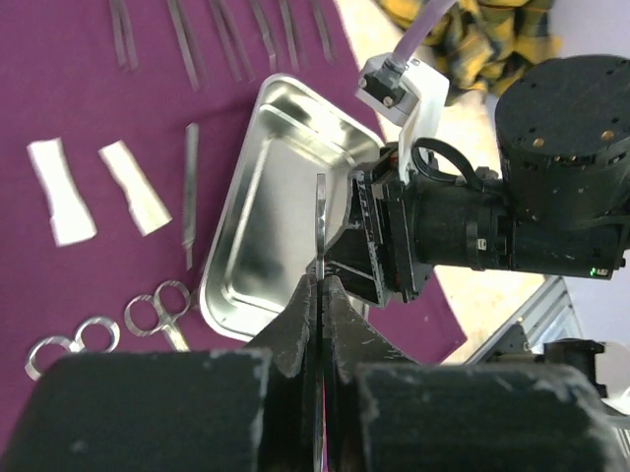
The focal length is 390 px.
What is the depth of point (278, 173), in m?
0.383
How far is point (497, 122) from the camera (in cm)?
16.1
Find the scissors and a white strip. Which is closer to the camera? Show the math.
Scissors: at (167, 319), depth ≈ 29.4 cm
White strip: at (73, 225), depth ≈ 26.7 cm
Depths: 26.7 < 29.4
Closer to the camera: white strip
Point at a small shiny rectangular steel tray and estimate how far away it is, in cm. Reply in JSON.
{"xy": [300, 137], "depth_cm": 40.9}
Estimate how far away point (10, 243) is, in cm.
24.5
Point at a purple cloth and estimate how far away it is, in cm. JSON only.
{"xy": [64, 88], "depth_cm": 28.0}
